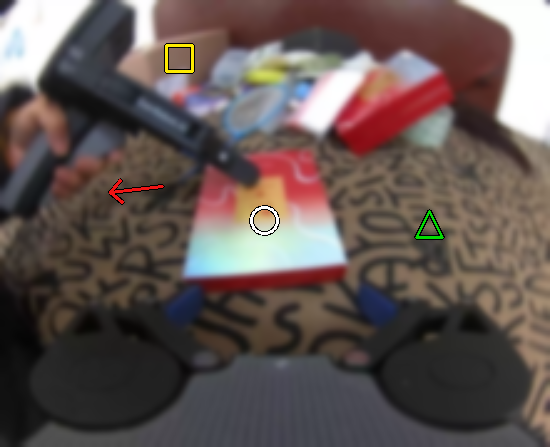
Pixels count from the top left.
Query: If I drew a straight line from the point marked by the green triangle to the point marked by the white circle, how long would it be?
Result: 142 mm
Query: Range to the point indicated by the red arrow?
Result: 237 mm
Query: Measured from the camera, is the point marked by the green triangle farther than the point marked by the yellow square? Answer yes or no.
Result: No
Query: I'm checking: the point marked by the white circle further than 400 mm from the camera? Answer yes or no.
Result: No
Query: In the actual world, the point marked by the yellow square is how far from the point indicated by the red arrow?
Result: 285 mm
